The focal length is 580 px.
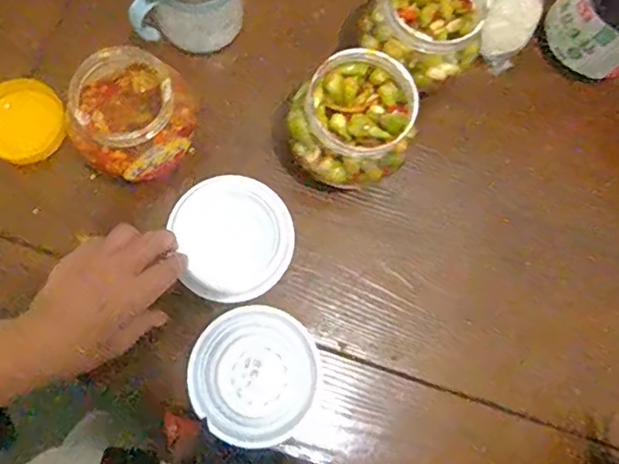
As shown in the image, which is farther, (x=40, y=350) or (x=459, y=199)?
(x=459, y=199)

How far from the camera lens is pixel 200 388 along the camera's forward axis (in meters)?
0.49

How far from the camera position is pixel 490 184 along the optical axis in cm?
77.7

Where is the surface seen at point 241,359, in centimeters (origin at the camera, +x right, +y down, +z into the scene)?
(-5.7, 10.1, 48.3)

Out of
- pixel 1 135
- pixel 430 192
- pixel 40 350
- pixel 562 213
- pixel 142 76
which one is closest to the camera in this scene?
pixel 40 350

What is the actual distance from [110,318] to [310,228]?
446 millimetres

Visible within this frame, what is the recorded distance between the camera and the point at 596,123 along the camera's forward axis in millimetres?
704

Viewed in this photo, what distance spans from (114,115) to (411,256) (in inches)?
18.80

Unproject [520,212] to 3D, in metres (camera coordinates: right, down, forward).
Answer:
(0.266, -0.029, 0.758)

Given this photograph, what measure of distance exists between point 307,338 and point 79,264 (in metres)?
0.21

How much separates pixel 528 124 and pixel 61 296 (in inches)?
23.42

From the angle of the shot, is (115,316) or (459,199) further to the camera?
(459,199)

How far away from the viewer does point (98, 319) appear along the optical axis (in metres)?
0.42

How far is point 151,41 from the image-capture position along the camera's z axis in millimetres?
542

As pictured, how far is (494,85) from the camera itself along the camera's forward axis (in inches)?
29.75

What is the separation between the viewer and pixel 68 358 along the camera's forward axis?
408 mm

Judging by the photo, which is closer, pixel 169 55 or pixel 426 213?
pixel 169 55

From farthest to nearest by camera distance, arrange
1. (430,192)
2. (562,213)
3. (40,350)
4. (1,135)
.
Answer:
1. (430,192)
2. (562,213)
3. (1,135)
4. (40,350)

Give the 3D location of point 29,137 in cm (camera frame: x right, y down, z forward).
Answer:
(-27.3, -9.2, 54.2)

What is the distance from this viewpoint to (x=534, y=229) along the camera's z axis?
74.5 cm

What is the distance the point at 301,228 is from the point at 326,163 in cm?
35.7

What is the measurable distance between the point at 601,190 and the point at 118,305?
56.5 cm

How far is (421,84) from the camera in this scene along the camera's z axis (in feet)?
1.72
